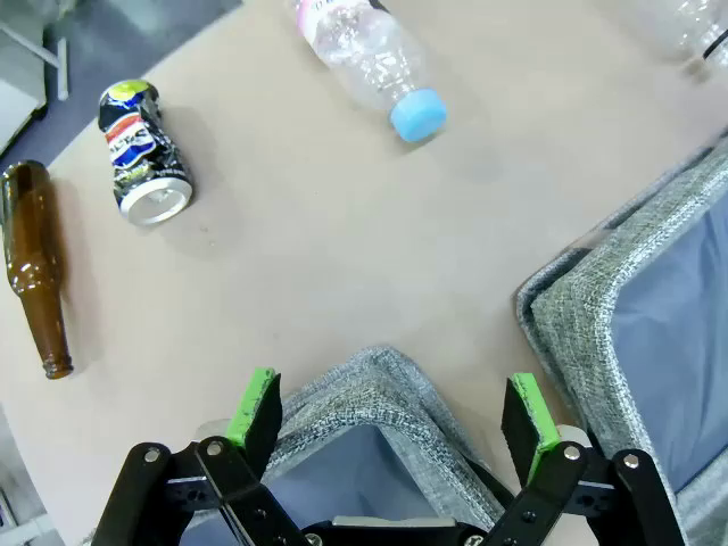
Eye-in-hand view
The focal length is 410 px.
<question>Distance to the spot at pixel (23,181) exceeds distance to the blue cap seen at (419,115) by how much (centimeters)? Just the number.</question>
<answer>4.7</answer>
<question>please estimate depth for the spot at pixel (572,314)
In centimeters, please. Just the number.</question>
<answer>15.4</answer>
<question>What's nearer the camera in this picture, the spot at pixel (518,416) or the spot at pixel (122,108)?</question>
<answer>spot at pixel (518,416)</answer>
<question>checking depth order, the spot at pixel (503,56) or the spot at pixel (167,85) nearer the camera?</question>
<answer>spot at pixel (503,56)</answer>
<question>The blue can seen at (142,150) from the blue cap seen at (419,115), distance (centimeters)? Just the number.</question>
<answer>18.5</answer>
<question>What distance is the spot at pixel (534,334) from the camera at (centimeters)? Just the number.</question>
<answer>22.6</answer>
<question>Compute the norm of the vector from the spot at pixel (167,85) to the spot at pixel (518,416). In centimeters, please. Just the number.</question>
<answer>34.3</answer>
